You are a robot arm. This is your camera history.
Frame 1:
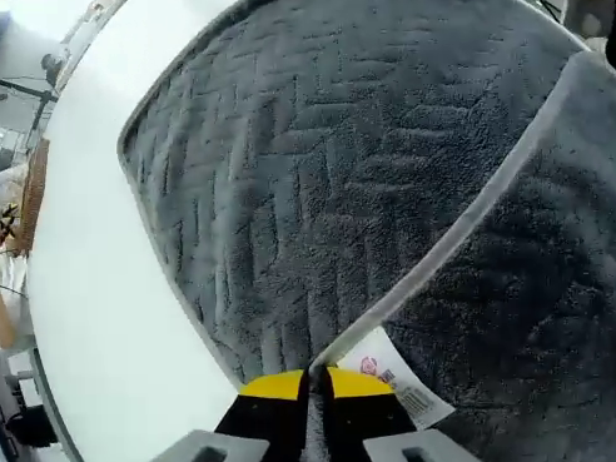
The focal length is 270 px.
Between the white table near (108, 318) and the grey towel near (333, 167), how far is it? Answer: 26.5 centimetres
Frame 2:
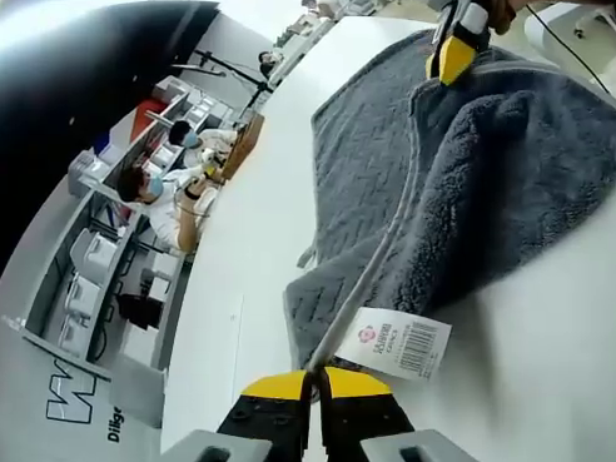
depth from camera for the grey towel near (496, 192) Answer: 15.7 centimetres
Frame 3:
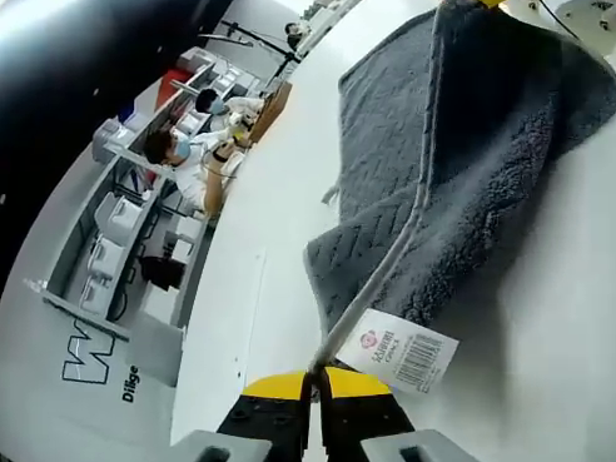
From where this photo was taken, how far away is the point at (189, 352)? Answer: 77.6 centimetres
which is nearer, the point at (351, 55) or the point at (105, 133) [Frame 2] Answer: the point at (351, 55)
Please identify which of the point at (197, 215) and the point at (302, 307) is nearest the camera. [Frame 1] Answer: the point at (302, 307)
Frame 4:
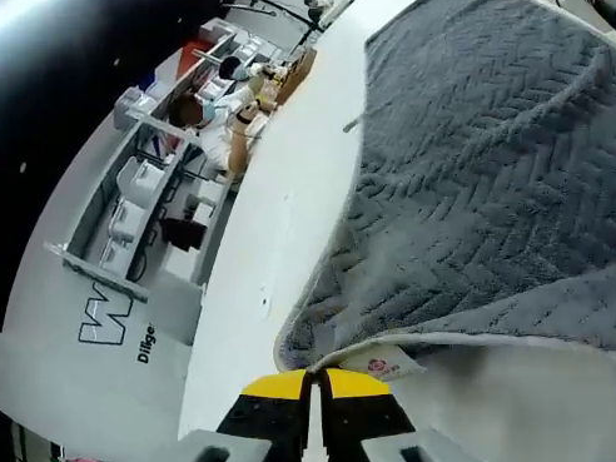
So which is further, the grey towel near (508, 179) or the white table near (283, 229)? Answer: the white table
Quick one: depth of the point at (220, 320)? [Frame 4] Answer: 65.5 centimetres
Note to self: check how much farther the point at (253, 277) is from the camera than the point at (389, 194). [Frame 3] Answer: 25.2 centimetres
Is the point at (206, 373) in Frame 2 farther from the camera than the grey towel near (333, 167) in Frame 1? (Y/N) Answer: Y
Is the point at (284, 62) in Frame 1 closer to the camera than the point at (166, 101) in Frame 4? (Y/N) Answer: Y
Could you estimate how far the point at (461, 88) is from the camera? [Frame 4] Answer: 22.0 centimetres
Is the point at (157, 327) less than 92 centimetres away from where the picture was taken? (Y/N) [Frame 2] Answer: N
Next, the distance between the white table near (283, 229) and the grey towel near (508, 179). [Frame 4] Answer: 40.3 centimetres
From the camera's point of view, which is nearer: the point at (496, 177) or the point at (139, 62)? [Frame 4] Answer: the point at (496, 177)
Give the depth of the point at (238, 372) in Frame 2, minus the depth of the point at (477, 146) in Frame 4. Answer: 17.7 centimetres
